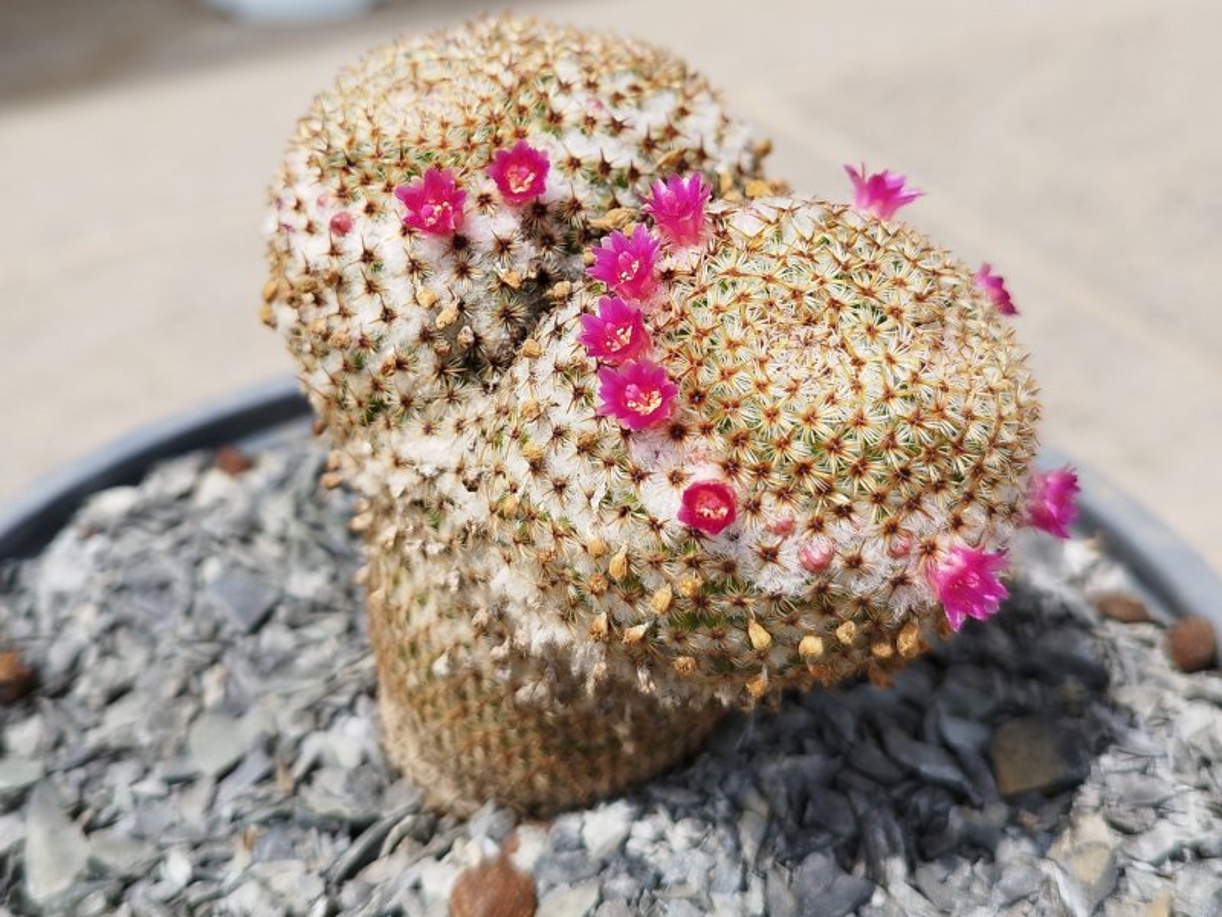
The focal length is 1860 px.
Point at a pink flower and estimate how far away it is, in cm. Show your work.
Location: (967, 584)
Opposite edges: (955, 628), (978, 550)
Span in the image = sqrt((978 - 955)**2 + (628 - 550)**2) = 81 px
Physical span ~ 1.2 cm
Depth = focal length * physical span / span in the image = 1860 * 1.2 / 81 = 27.6 cm
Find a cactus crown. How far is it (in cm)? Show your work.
Location: (766, 450)
Opposite edges: (504, 560), (1013, 340)
Span in the image = sqrt((1013 - 504)**2 + (560 - 340)**2) = 555 px
Physical span ~ 8.2 cm
Depth = focal length * physical span / span in the image = 1860 * 8.2 / 555 = 27.5 cm
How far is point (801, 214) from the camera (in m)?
0.290
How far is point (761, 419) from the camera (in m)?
0.269
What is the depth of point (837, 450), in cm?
26.7
